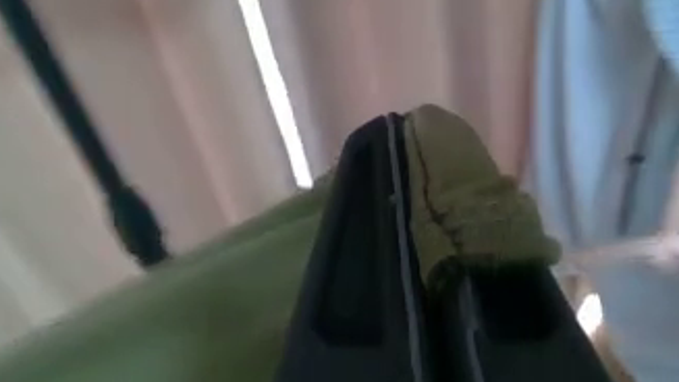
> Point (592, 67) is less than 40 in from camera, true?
yes
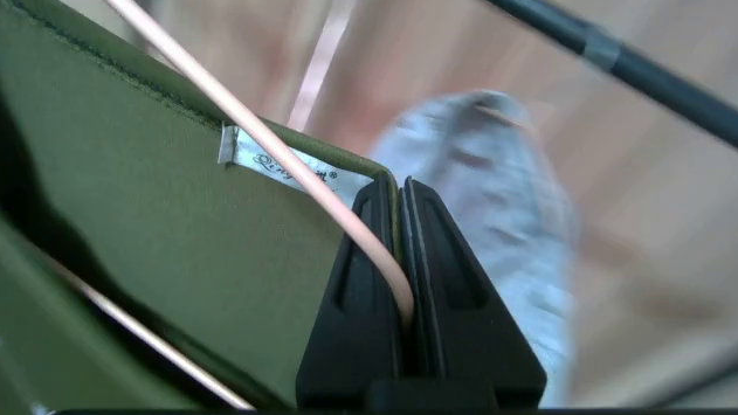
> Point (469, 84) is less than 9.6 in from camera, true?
no
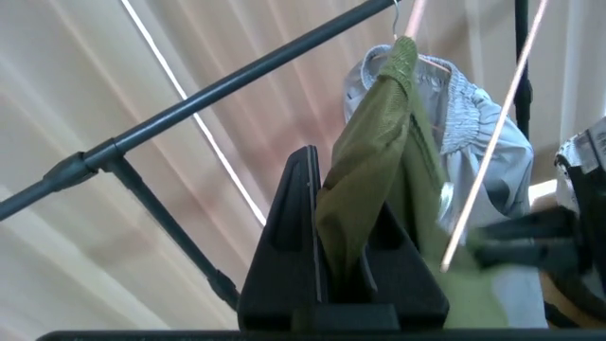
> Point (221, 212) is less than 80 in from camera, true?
yes
